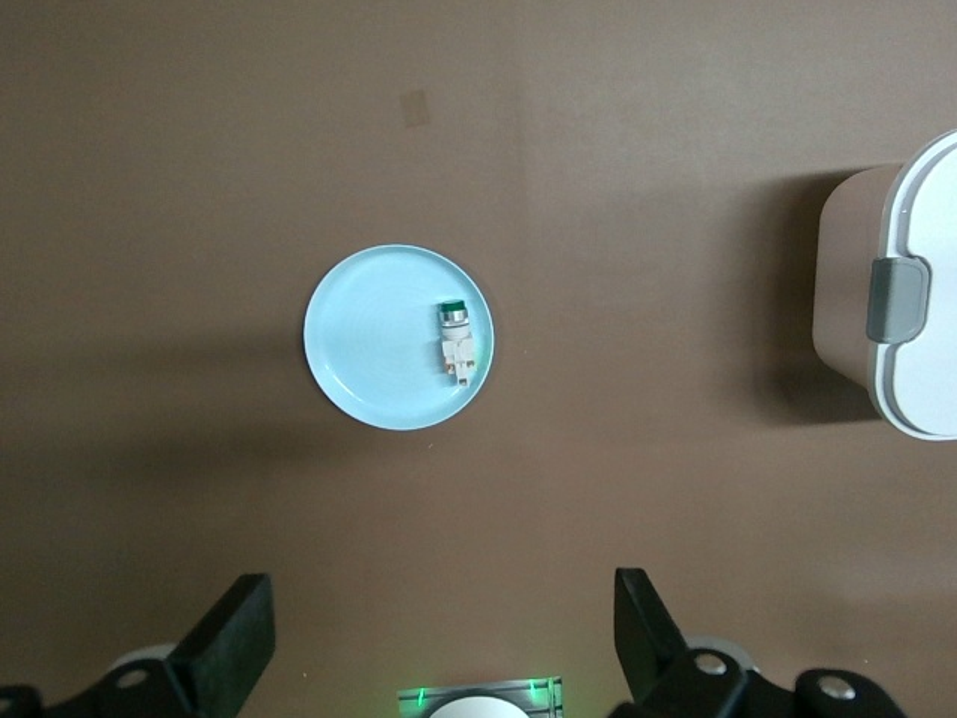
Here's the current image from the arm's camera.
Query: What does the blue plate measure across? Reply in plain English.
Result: The real width of the blue plate is roughly 185mm.
